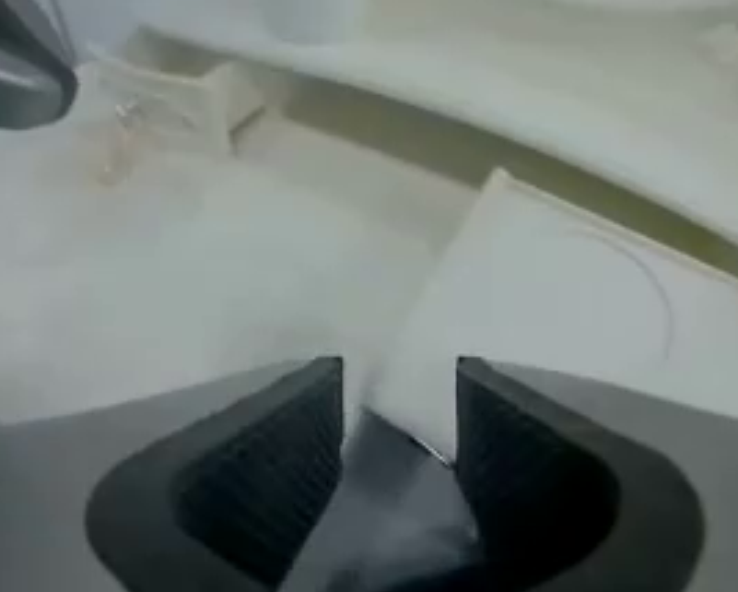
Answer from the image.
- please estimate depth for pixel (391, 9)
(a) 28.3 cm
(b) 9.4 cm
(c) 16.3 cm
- (a)
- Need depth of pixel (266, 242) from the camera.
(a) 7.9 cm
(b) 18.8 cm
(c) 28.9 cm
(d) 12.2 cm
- (c)
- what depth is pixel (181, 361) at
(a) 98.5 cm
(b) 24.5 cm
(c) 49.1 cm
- (b)
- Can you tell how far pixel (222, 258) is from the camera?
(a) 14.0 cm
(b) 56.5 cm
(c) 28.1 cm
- (c)
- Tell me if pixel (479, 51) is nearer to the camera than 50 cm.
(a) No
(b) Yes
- (b)
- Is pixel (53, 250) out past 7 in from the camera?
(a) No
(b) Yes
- (b)
